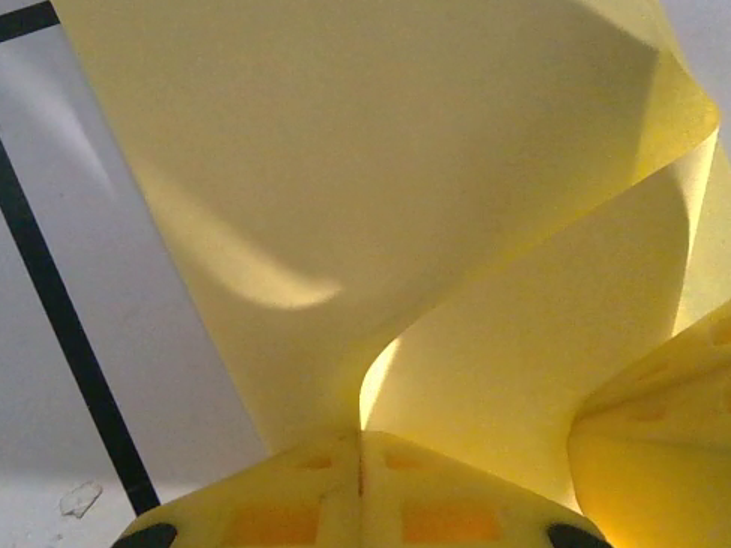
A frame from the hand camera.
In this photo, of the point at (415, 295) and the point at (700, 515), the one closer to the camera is the point at (700, 515).
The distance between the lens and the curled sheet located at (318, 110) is 9.6 cm.
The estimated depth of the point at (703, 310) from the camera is 11.0 cm.
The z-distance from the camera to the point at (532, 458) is 10.0 cm.
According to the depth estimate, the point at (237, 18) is 9.3 cm from the camera.
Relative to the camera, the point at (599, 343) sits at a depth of 10.4 cm.
